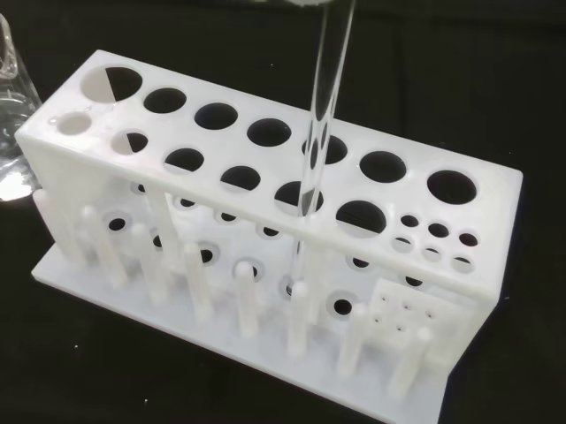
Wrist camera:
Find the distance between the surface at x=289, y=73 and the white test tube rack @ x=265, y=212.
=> Around 221 millimetres
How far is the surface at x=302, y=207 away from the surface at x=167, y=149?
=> Around 71 millimetres
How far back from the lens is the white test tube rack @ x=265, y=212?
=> Around 228 millimetres
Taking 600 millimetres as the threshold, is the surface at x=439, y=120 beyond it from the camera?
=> No
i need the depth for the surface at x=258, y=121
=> Around 266 millimetres
